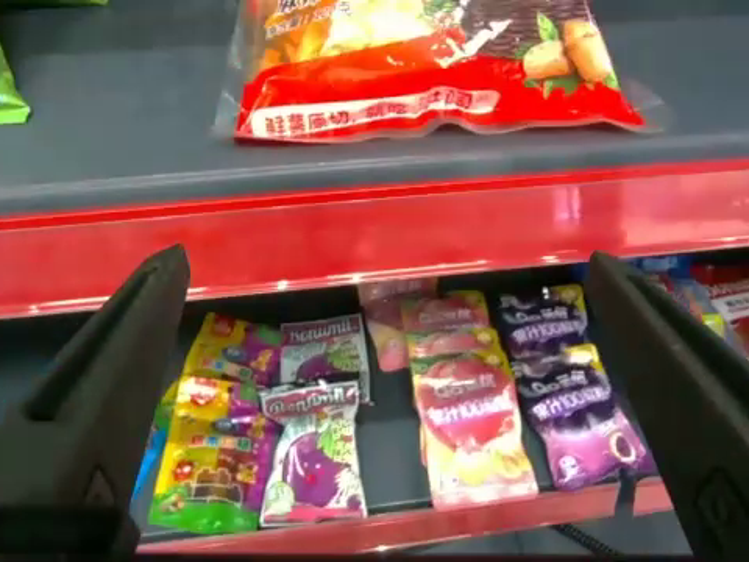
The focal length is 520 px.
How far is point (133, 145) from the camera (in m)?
0.219
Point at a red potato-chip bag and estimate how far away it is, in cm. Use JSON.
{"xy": [431, 71], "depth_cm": 21.1}
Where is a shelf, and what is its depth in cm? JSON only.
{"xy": [320, 234], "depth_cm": 20.6}
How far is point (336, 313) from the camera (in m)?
0.680
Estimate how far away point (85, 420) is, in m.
0.077
